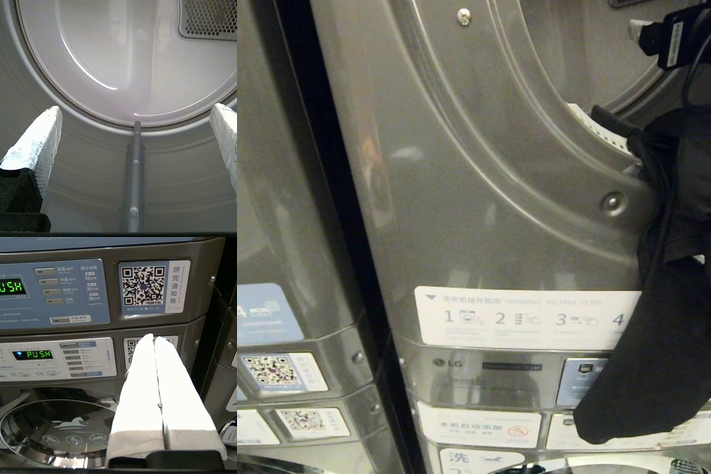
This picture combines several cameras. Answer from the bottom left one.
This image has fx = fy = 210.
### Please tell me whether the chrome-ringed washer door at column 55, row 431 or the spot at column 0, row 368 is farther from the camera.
the chrome-ringed washer door at column 55, row 431

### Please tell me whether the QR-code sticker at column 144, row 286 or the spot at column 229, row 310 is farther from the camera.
the spot at column 229, row 310

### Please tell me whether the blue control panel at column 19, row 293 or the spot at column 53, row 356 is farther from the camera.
the spot at column 53, row 356

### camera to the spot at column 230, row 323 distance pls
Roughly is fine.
39 centimeters

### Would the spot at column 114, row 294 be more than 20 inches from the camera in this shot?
no

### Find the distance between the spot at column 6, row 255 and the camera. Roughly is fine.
28 centimeters

